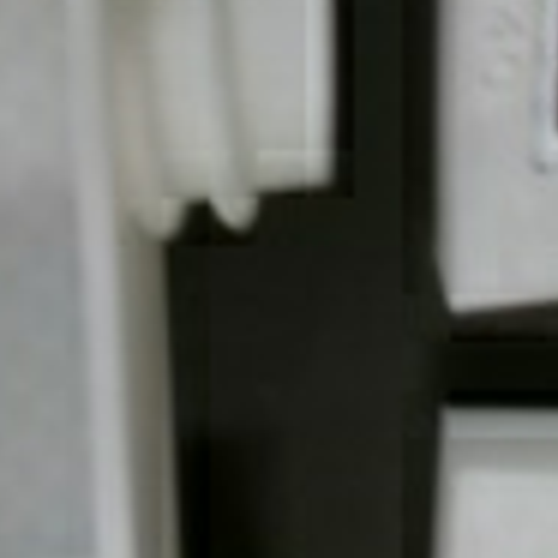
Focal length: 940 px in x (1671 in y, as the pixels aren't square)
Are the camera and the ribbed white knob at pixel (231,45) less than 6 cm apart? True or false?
false
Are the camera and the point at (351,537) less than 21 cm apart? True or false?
true
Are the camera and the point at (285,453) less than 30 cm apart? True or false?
true
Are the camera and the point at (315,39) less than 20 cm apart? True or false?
true
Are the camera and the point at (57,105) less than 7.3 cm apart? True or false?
false
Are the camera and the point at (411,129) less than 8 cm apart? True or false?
false
